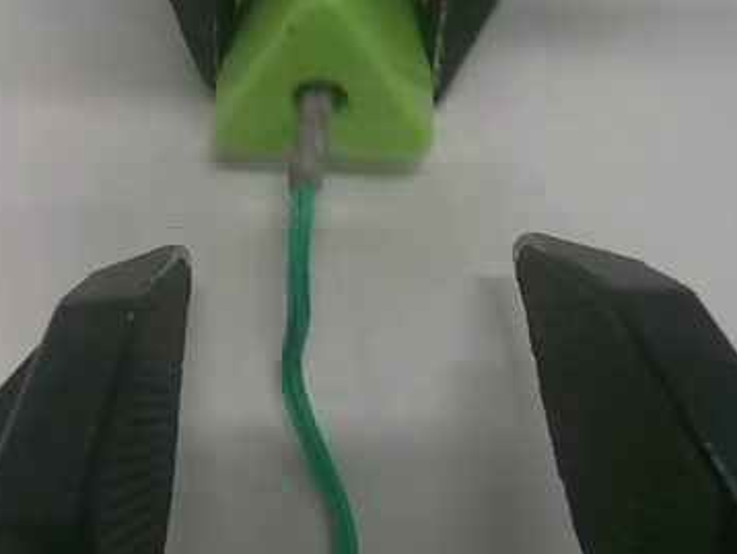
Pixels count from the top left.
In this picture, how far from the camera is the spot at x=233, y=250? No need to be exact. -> 11 centimeters
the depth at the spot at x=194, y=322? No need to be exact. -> 11 centimeters
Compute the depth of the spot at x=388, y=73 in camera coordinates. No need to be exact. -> 10 centimeters
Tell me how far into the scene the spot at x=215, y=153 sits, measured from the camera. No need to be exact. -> 12 centimeters
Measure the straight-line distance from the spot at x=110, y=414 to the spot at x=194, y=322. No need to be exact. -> 5 centimeters
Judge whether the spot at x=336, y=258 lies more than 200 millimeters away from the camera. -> No
